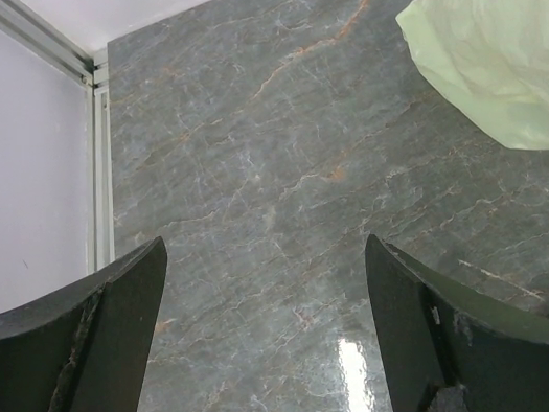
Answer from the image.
How much distance separates the camera from the surface at (x=269, y=2)?
a) 478 mm
b) 1385 mm
c) 972 mm
d) 682 mm
a

How far does the surface at (x=380, y=60) lie from the point of view of this shot?
a) 971 mm
b) 418 mm
c) 1480 mm
d) 638 mm
b

How much is the distance from the surface at (x=61, y=63) to the surface at (x=269, y=2)?
a) 291 mm
b) 151 mm
a

